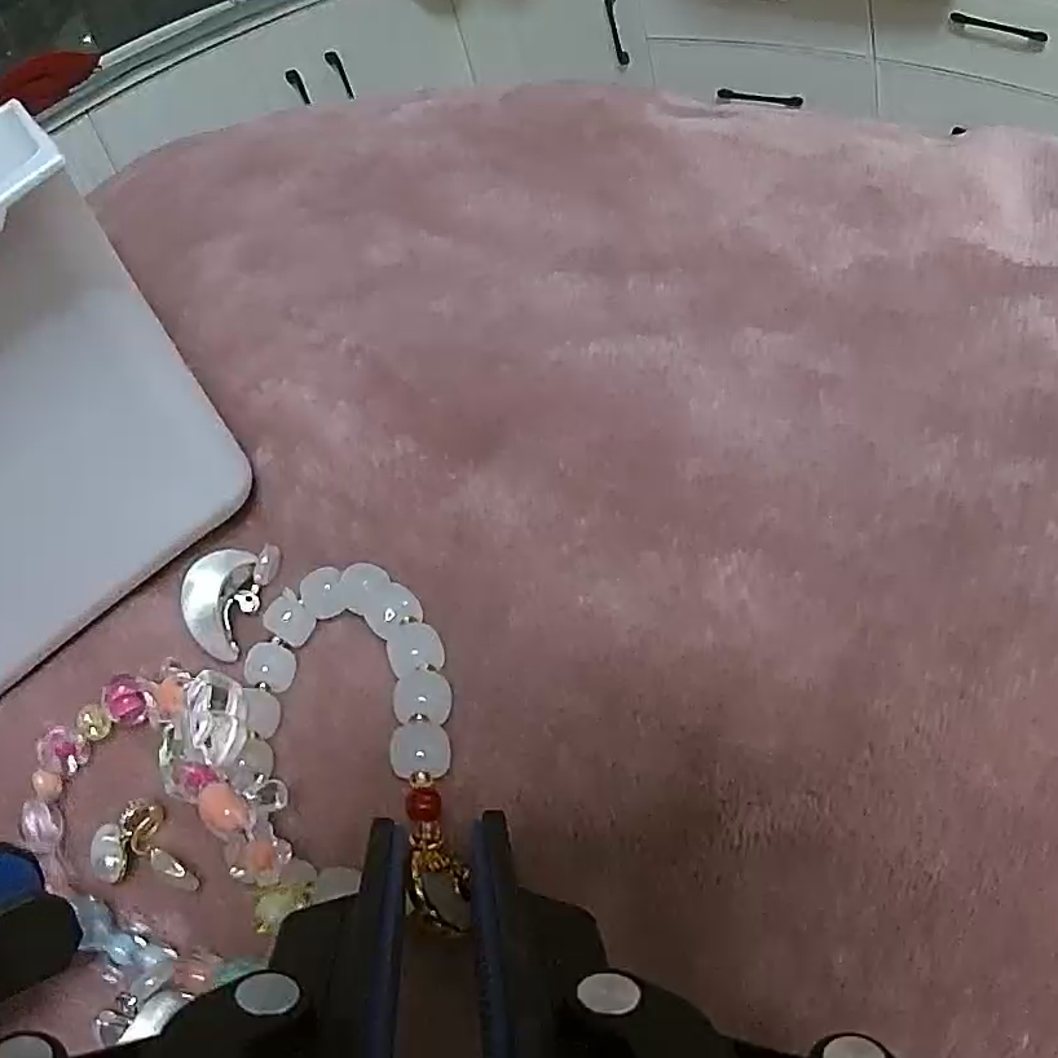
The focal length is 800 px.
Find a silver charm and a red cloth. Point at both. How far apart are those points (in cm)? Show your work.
Silver charm: pixel (221, 585), depth ≈ 17.5 cm
Red cloth: pixel (49, 76), depth ≈ 81.5 cm
Offset across the image ≈ 92.8 cm
Depth offset = 81.5 − 17.5 = 64.0 cm
Distance = √(offset across the image² + depth offset²) = √(92.8² + 64.0²) = 112.7 cm
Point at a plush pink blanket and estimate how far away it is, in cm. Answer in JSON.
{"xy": [940, 573], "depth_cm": 10.9}
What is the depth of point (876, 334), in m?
0.141
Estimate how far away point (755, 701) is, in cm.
11.4
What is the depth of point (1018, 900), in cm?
8.1
